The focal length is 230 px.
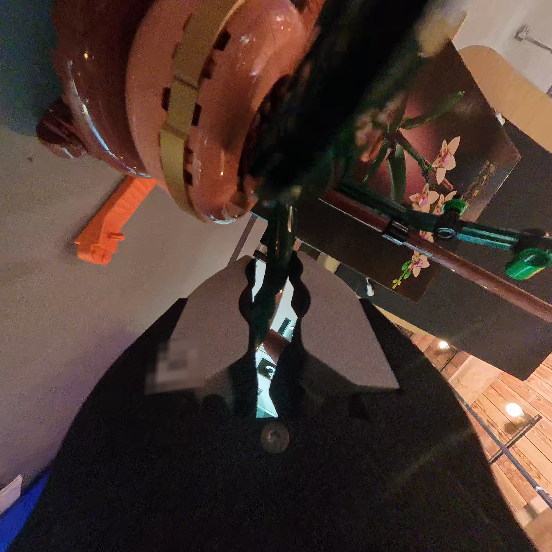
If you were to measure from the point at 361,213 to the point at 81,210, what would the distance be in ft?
0.448

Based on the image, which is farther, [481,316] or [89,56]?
[481,316]

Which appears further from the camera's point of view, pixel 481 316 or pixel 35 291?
pixel 481 316

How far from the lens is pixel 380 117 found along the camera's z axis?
60mm

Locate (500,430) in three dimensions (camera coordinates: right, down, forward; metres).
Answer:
(2.293, 1.575, 2.396)

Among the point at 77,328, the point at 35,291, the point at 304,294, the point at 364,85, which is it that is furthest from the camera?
the point at 77,328

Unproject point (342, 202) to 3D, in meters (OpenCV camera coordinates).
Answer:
(0.027, -0.030, 0.095)

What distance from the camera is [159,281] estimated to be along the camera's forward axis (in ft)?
0.767

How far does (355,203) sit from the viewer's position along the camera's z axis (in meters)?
0.094

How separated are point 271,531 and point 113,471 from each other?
0.031 m

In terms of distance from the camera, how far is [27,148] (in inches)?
3.45

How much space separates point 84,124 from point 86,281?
0.105 meters

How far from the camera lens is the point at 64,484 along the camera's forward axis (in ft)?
0.151

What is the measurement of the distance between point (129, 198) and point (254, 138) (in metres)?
0.097

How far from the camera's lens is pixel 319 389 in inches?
2.74

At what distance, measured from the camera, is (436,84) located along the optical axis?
189 mm

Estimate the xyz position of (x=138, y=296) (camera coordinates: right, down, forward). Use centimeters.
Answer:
(-12.5, 1.8, 21.2)

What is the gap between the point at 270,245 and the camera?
109 mm

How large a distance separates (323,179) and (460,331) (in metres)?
0.440

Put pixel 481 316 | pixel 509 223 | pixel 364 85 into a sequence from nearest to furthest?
pixel 364 85
pixel 509 223
pixel 481 316

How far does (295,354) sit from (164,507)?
4.6 centimetres

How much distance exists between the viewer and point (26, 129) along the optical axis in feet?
0.278

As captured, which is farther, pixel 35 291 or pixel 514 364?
pixel 514 364
